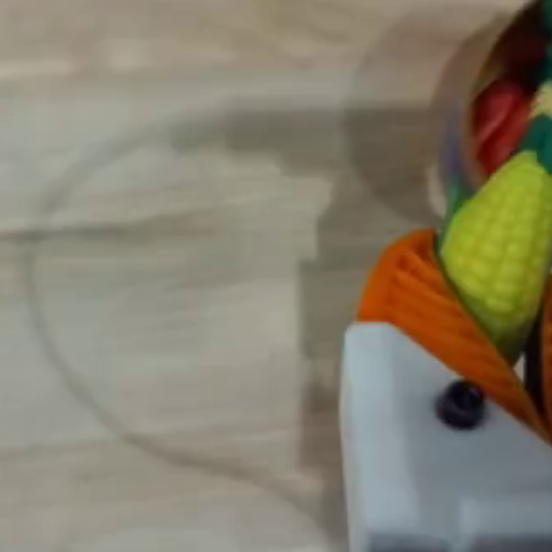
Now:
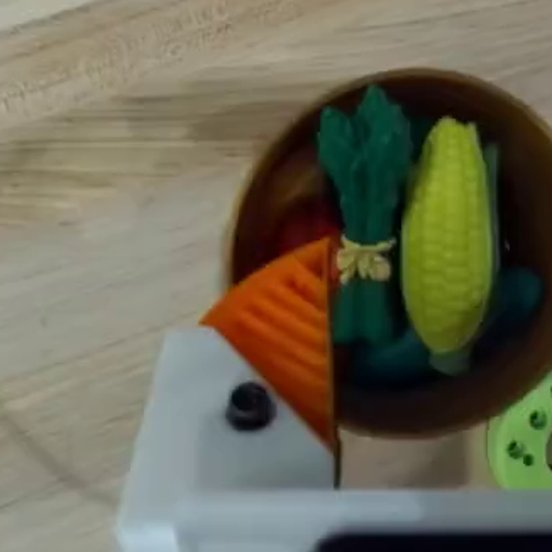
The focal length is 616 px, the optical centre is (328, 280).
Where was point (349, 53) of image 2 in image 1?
hidden
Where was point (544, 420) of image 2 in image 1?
out of view
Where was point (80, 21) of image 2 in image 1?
out of view
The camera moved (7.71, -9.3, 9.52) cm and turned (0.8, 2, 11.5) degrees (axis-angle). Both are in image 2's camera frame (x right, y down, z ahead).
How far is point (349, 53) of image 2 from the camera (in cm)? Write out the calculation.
Same point in image 1: hidden, so can't triangulate
Depth by eye ≈ 34.0 cm
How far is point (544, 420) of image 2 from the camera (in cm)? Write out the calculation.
Same point in image 1: out of view, so can't triangulate
Depth by eye ≈ 33.4 cm
